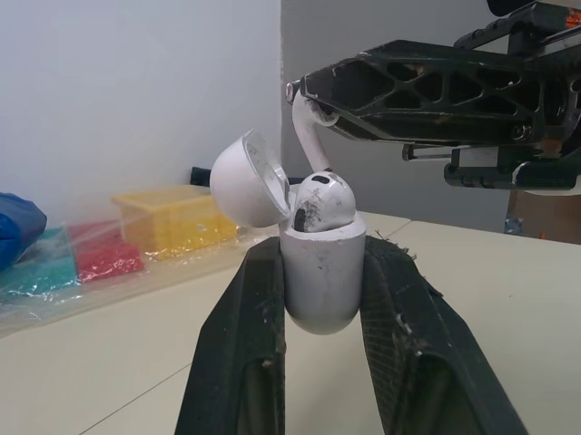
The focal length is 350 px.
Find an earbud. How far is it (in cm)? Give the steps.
Position in the image: (325, 198)
Edges: (295, 202), (354, 202)
Size in pixels = 354 - 295 = 59 px
Physical size ~ 1.3 cm
Depth = focal length * physical size / size in pixels = 350 * 1.3 / 59 = 7.7 cm
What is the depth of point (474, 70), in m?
0.10
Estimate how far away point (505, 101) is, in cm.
10.3
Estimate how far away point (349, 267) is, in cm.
7.8
